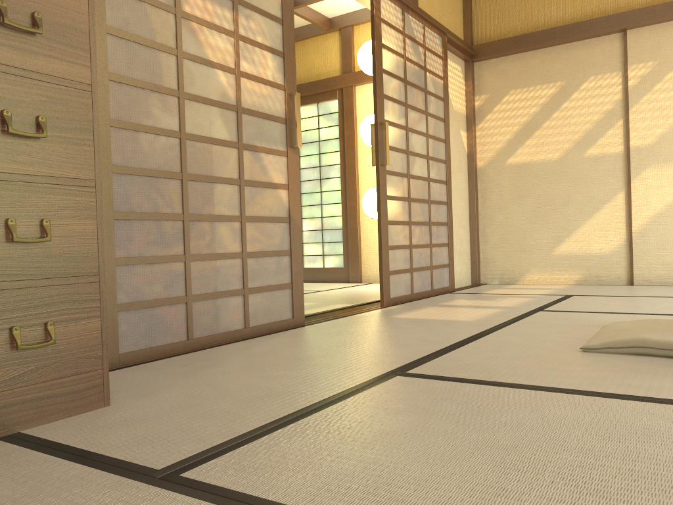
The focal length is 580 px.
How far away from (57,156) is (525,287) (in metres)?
4.48

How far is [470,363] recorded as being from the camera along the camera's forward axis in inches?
82.5

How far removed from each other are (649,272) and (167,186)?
14.1 ft

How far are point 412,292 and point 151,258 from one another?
2469 mm

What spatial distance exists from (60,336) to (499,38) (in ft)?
17.3

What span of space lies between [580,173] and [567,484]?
481 centimetres

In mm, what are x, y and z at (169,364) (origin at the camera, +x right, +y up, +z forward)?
(-646, -435, 2261)

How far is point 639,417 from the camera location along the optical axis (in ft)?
4.61

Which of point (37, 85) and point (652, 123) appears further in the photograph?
point (652, 123)

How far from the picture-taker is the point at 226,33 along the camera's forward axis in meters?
2.82

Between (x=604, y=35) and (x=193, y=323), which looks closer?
(x=193, y=323)

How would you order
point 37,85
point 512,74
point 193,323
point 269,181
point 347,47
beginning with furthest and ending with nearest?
point 347,47
point 512,74
point 269,181
point 193,323
point 37,85

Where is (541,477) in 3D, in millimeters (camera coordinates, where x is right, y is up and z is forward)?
(379, -416, 1076)

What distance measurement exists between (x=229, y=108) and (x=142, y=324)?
1.12 m

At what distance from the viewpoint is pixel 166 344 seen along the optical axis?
2475mm

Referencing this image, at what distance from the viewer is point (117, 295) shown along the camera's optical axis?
2.28 meters

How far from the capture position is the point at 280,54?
3.17m

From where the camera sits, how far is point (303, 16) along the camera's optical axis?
20.5 feet

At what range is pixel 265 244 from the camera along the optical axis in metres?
3.04

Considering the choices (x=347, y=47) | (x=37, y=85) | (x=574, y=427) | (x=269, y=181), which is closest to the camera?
(x=574, y=427)

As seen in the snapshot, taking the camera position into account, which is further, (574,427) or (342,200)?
(342,200)

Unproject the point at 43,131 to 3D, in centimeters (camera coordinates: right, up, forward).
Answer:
(-76, 32, 152)

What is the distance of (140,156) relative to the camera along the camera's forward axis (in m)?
2.39
